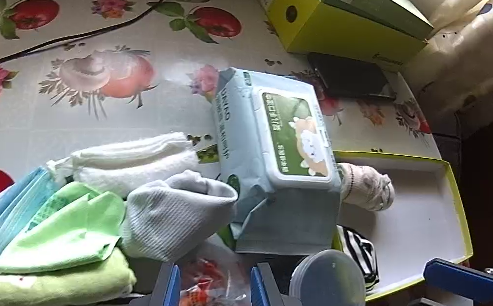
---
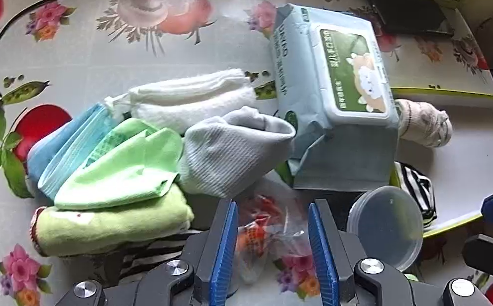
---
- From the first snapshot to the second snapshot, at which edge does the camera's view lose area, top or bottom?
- top
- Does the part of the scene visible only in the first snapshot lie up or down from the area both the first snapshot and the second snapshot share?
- up
